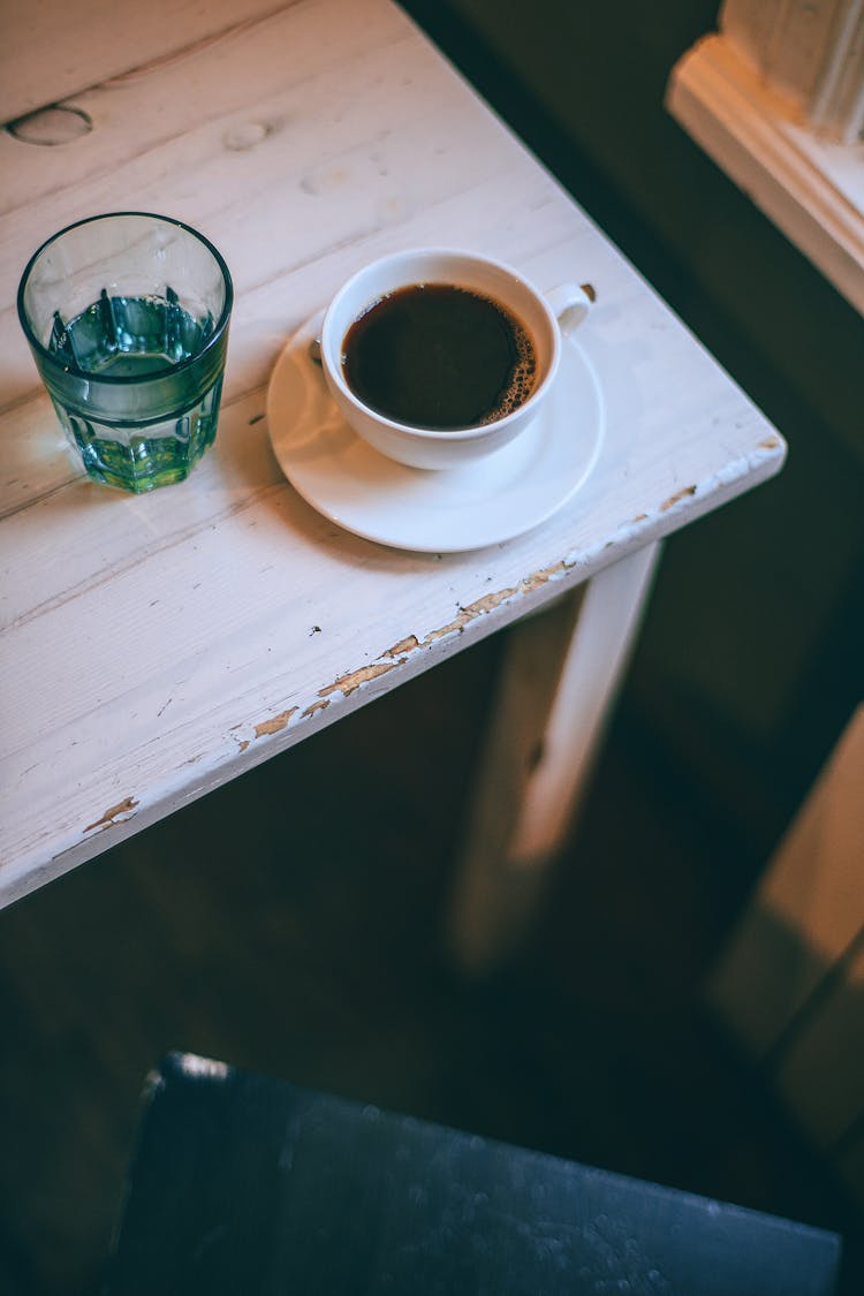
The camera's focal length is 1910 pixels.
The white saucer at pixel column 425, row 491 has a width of 14.0 cm.
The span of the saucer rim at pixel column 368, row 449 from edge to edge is 14.2 cm.
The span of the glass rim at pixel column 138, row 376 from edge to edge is 9.0 cm.
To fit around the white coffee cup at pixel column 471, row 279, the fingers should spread 9.5 cm.
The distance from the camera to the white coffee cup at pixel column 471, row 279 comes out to 86.9 cm.
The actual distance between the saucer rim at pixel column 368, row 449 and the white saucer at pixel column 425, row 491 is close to 3.4 cm.
